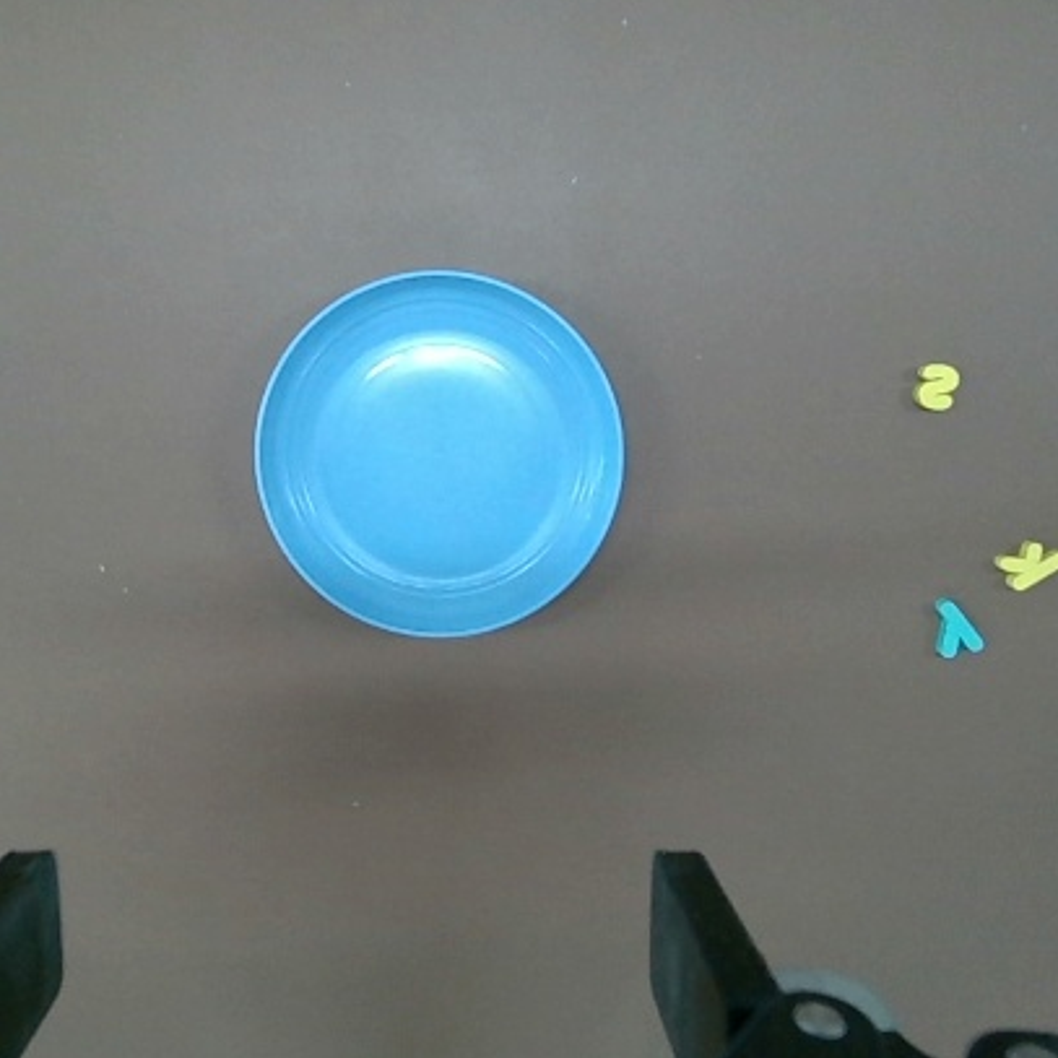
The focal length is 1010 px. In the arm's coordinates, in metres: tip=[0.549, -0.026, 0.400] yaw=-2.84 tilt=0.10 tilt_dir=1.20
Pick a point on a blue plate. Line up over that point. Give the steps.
Blue plate: at (440, 456)
Spot straight below the gripper: (446, 485)
Gap right in the picture: about -0.003 m
Gap up in the picture: about 0.017 m
Picture right, in the arm's axes = (cos(yaw), sin(yaw)) = (cos(-2.84), sin(-2.84)) = (-0.955, -0.297)
Picture up, in the arm's axes = (-sin(yaw), cos(yaw)) = (0.297, -0.955)
Move = gap right * picture right + gap up * picture up = -0.003 * (-0.955, -0.297) + 0.017 * (0.297, -0.955) = (0.008, -0.015) m
New position = tip + move = (0.549, -0.026) + (0.008, -0.015) = (0.557, -0.041) m
Distance to move = sqrt(0.008^2 + (-0.015)^2) = 0.017 m
Already lined up (within 0.02 m)? 0.017 < 0.02, so yes
